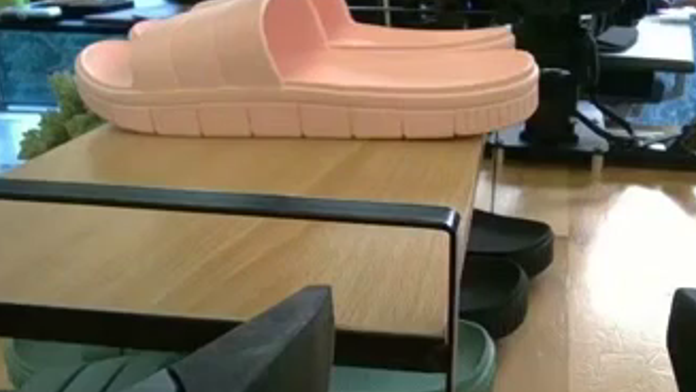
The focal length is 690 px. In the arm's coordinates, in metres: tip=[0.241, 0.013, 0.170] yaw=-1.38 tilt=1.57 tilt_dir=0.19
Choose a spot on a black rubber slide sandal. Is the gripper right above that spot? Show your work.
Black rubber slide sandal: pixel (492, 299)
Where the gripper would land: below the image
Offset right in the image ~ 0.024 m
Offset up in the image ~ 0.289 m
Image right, in the arm's axes = (cos(yaw), sin(yaw)) = (cos(-1.38), sin(-1.38)) = (0.190, -0.982)
Image up, in the arm's axes = (-sin(yaw), cos(yaw)) = (0.982, 0.190)
Move = offset right * image right + offset up * image up = 0.024 * (0.190, -0.982) + 0.289 * (0.982, 0.190) = (0.288, 0.031) m
Goal = tip + move = (0.241, 0.013) + (0.288, 0.031) = (0.529, 0.044) m
Distance to move = sqrt(0.288**2 + 0.031**2) = 0.290 m
Lined up (within 0.02 m)? 0.290 >= 0.02, so no
